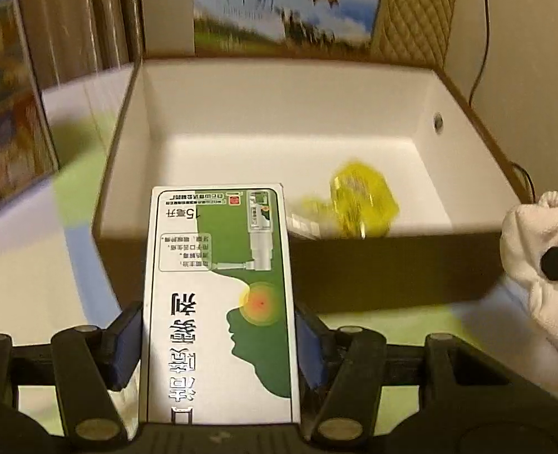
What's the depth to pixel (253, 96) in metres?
0.464
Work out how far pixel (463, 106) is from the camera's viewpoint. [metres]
0.409
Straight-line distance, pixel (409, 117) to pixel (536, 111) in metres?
0.510
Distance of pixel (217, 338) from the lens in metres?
0.121
